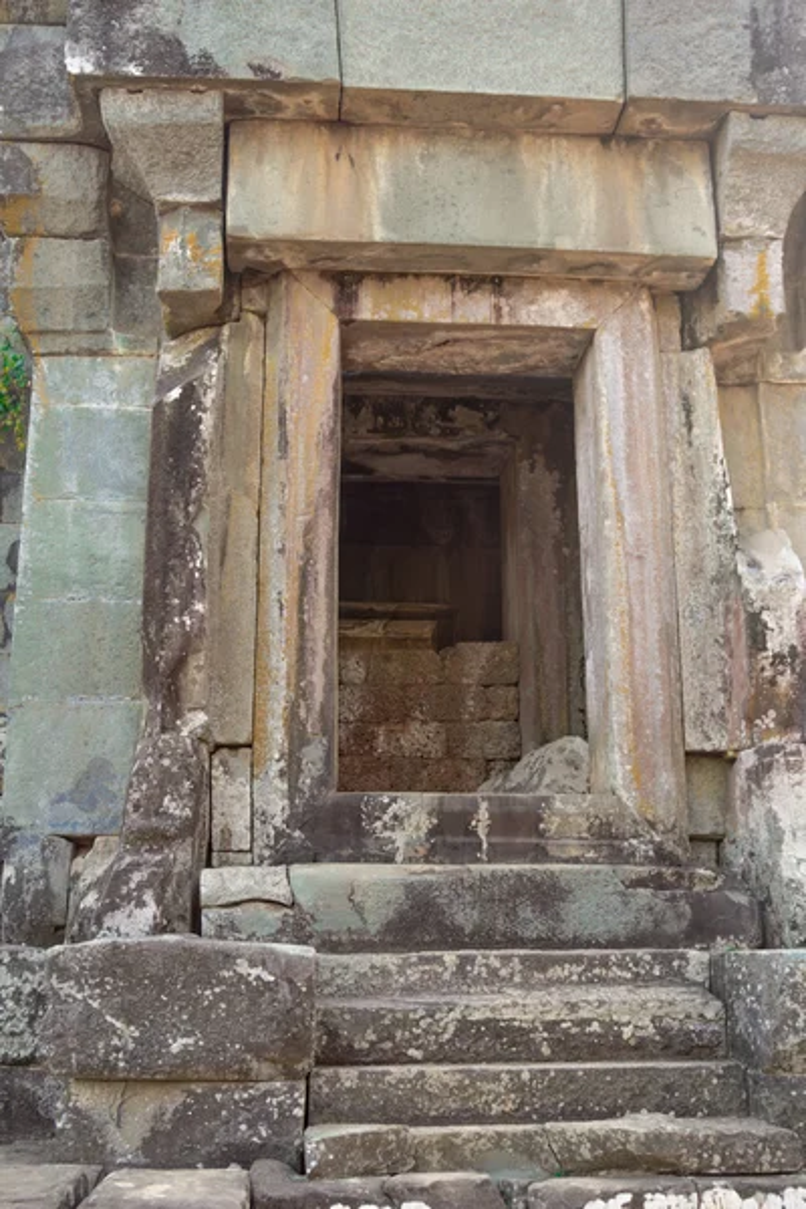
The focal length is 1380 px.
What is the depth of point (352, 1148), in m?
3.21
